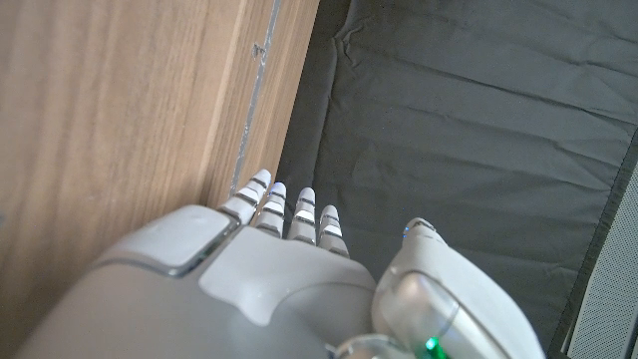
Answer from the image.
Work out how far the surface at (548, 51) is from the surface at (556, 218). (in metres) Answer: 0.385 metres
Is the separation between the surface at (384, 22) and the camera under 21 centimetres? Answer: No
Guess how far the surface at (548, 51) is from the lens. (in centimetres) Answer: 52.9 centimetres
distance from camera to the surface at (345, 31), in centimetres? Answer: 51.6 centimetres
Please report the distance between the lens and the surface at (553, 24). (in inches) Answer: 20.6 inches
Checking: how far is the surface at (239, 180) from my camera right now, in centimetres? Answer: 29.3 centimetres
